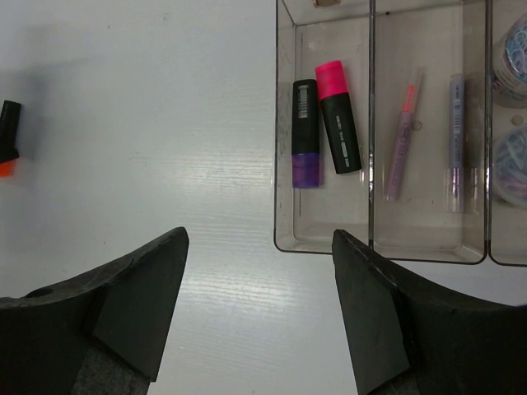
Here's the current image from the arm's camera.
Is the purple highlighter near <305, 132> left or right of the fingertips from this viewpoint?
(A) left
(B) right
(B)

On which side of the gripper's jaws does the pink highlighter near <338, 119> appear in the photo, left or right?
(A) right
(B) left
(A)

do the fingertips overshoot the purple highlighter near <305, 132> when the gripper goes 13cm forward?
(A) Yes
(B) No
(B)

